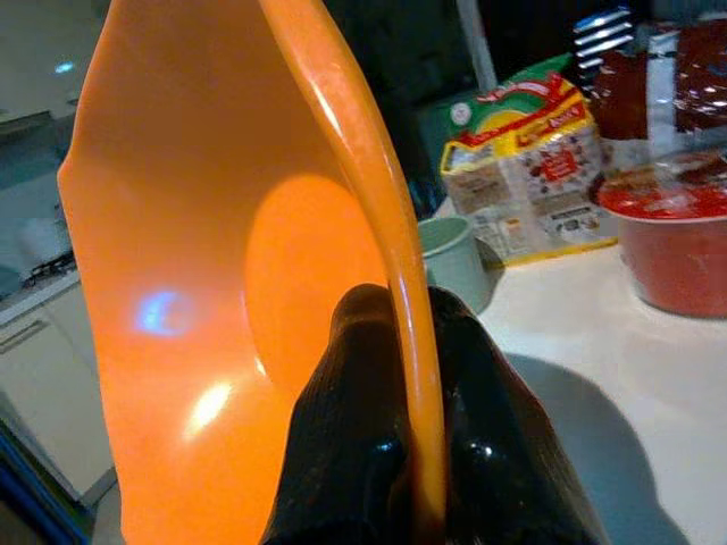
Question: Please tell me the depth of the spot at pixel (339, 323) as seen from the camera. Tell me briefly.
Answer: That's 7.5 cm.

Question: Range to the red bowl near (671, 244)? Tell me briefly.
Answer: 29.5 cm.

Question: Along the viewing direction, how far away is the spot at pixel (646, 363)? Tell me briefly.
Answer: 29.7 cm, roughly.

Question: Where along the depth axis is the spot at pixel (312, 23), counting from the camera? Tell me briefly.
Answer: 6.2 cm.

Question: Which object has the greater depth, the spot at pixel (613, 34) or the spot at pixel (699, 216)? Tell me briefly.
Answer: The spot at pixel (613, 34), I'd say.

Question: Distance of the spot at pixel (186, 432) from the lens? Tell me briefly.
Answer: Roughly 20.5 cm.

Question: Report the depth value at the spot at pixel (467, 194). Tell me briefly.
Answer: 45.5 cm, roughly.

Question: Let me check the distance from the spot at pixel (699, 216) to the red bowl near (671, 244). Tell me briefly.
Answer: Just about 2.7 cm.

